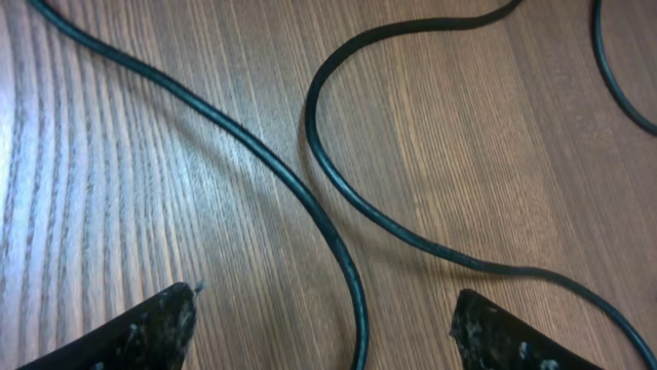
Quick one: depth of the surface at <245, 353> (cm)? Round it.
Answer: Approximately 14 centimeters
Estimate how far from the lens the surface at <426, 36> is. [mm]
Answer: Approximately 214 millimeters
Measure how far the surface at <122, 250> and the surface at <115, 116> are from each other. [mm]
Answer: Approximately 58 millimeters
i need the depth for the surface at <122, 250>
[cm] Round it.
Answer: Approximately 14 centimeters
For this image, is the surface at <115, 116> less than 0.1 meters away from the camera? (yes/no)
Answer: No
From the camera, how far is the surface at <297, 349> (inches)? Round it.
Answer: Approximately 6 inches
